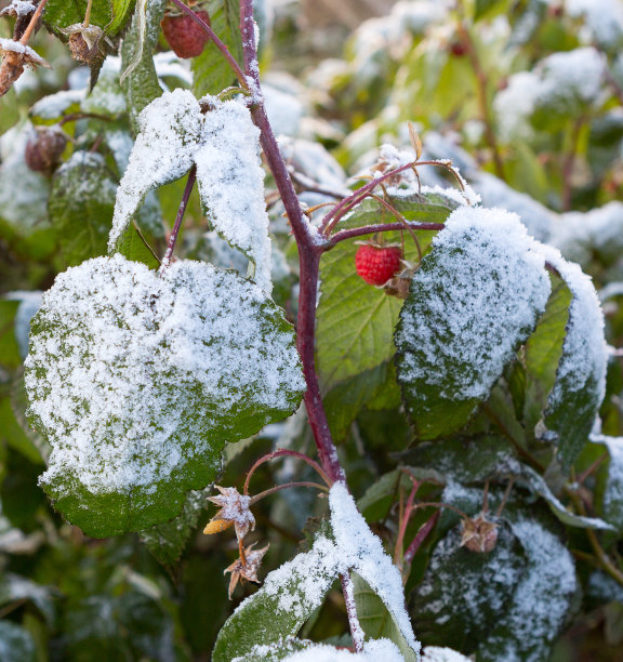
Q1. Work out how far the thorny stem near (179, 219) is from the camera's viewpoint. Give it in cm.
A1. About 33.1 cm.

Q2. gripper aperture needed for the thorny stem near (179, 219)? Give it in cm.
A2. Around 0.2 cm, I'd say.

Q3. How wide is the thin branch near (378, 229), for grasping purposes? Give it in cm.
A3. 0.3 cm

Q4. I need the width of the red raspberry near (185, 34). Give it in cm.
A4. Best guess: 1.9 cm.

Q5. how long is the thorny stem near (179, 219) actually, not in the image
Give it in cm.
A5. It measures roughly 3.5 cm.

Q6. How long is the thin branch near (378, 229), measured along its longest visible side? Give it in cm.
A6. Best guess, 4.2 cm.

